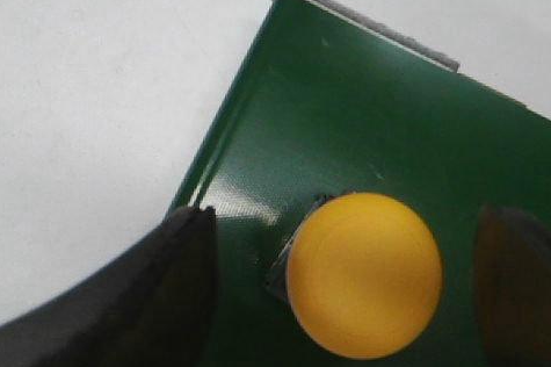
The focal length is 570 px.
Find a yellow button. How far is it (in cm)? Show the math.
Pixel: (365, 273)
Endpoints: (296, 228), (430, 322)
Apparent size = sqrt((430 - 296)^2 + (322 - 228)^2) = 164 px
Actual size: about 3.8 cm
Depth = focal length * actual size / apparent size = 570 * 3.8 / 164 = 13.2 cm
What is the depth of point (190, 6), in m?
0.289
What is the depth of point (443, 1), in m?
0.314
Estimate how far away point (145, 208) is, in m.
0.266
